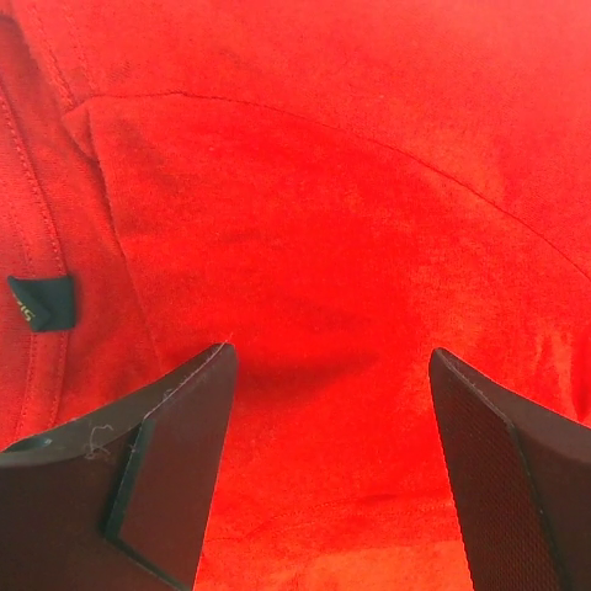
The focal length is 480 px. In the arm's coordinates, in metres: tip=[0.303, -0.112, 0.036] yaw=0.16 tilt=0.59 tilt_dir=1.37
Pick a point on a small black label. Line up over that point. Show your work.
Small black label: pixel (44, 301)
Going straight down, the gripper lands at: (317, 338)
Offset right in the picture ~ -0.082 m
Offset up in the picture ~ 0.018 m
Picture right, in the arm's axes = (cos(yaw), sin(yaw)) = (cos(0.16), sin(0.16)) = (0.987, 0.159)
Picture up, in the arm's axes = (-sin(yaw), cos(yaw)) = (-0.159, 0.987)
Move = offset right * picture right + offset up * picture up = -0.082 * (0.987, 0.159) + 0.018 * (-0.159, 0.987) = (-0.084, 0.005) m
New position = tip + move = (0.303, -0.112) + (-0.084, 0.005) = (0.219, -0.107) m
Distance to move = sqrt((-0.084)**2 + 0.005**2) = 0.084 m
Lined up before moving (within 0.02 m)? 0.084 >= 0.02, so no
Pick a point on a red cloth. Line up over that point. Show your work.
Red cloth: pixel (335, 187)
Going straight down, the gripper lands at: (317, 338)
Offset right in the picture ~ 0.006 m
Offset up in the picture ~ 0.050 m
Picture right, in the arm's axes = (cos(yaw), sin(yaw)) = (cos(0.16), sin(0.16)) = (0.987, 0.159)
Picture up, in the arm's axes = (-sin(yaw), cos(yaw)) = (-0.159, 0.987)
Move = offset right * picture right + offset up * picture up = 0.006 * (0.987, 0.159) + 0.050 * (-0.159, 0.987) = (-0.002, 0.050) m
New position = tip + move = (0.303, -0.112) + (-0.002, 0.050) = (0.301, -0.062) m
Distance to move = sqrt((-0.002)**2 + 0.050**2) = 0.050 m
Lined up before moving (within 0.02 m)? 0.050 >= 0.02, so no
